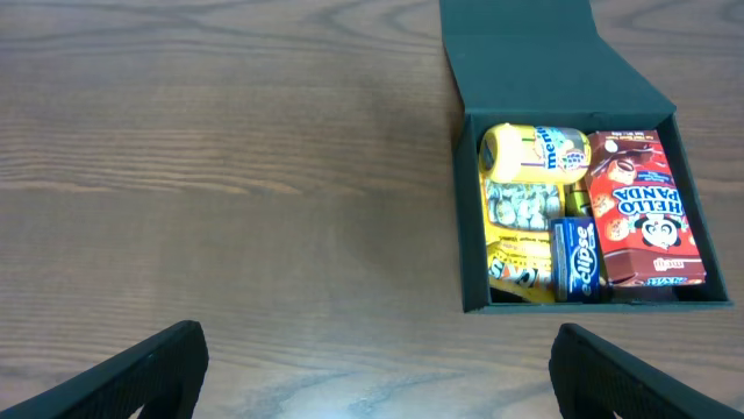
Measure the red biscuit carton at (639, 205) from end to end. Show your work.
Actual size ~ 14.4 cm
Edge pixels: (621, 132), (659, 286)
Size in pixels = sqrt((659 - 621)**2 + (286 - 132)**2) = 159 px
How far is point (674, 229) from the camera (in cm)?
31.6
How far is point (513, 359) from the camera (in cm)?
36.1
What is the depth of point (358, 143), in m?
0.44
